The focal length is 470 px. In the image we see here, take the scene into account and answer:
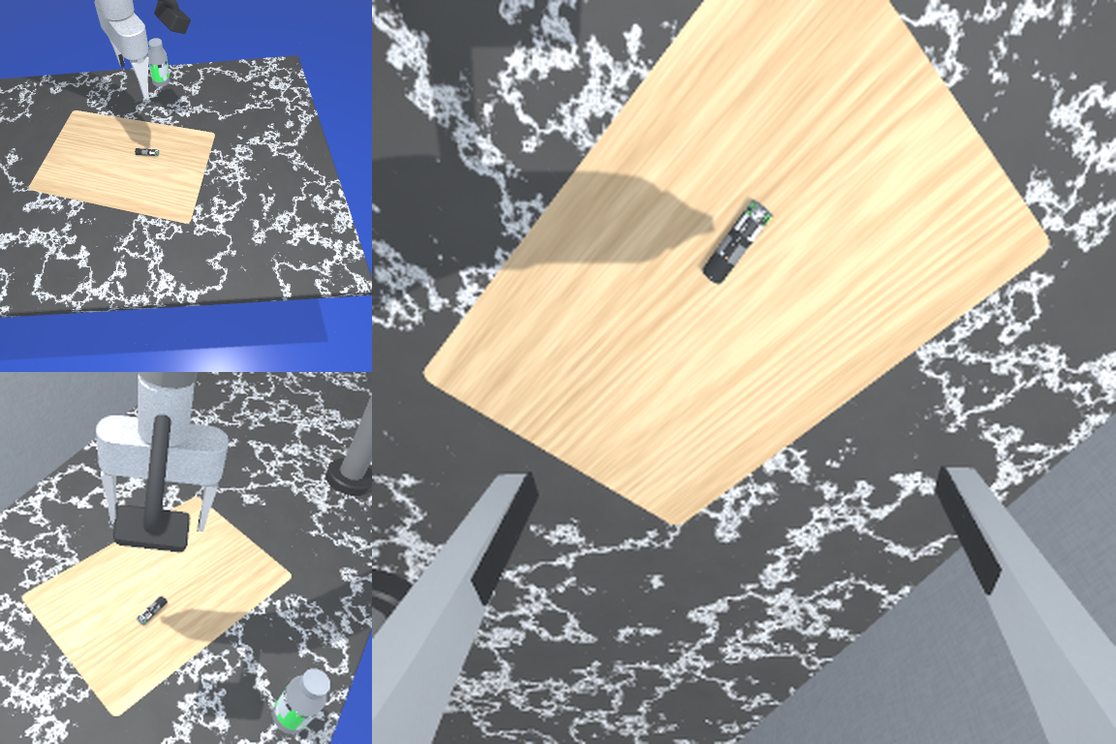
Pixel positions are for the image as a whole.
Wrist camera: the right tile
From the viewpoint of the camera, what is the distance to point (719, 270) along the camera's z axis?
0.872 feet

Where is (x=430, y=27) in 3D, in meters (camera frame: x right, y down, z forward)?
(-0.147, -0.161, 0.212)

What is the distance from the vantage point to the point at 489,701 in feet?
1.88

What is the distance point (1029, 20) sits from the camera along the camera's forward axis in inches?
8.51

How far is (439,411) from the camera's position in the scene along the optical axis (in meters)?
0.33

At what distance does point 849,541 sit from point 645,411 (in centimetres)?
22.5

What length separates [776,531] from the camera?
416 mm

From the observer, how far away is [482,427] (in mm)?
343

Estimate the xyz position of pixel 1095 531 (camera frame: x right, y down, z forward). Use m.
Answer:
(0.387, 0.176, 0.521)

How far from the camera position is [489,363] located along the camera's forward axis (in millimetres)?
313

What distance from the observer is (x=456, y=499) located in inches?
15.10

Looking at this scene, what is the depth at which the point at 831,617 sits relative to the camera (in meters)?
0.49

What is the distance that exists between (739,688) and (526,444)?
0.42 meters

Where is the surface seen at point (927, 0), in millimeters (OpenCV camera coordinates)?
(86, -173, 211)

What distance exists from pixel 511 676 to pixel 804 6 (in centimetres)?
68.0
